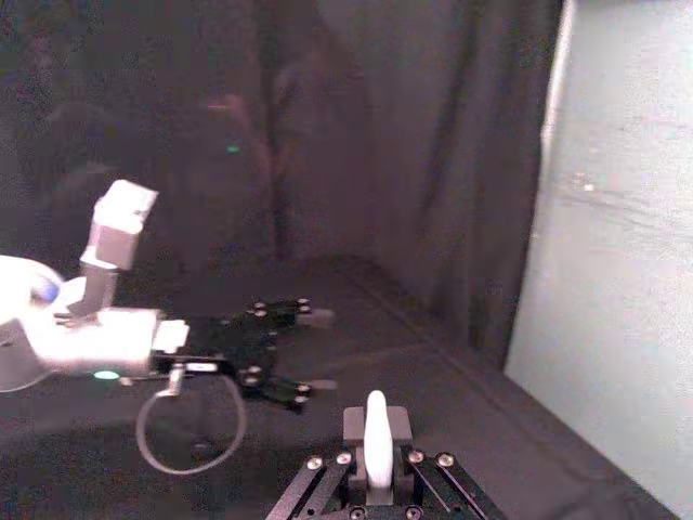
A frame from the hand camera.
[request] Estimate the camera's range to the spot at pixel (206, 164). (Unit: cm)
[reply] 72.4 centimeters
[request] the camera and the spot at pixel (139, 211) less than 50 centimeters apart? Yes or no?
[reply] yes
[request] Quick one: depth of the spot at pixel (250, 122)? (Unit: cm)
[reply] 71.8 centimeters
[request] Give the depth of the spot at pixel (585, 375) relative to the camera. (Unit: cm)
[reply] 76.6 centimeters
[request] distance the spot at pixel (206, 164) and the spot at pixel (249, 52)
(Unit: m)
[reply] 0.193 meters
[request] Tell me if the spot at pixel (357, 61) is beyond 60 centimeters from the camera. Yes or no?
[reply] yes
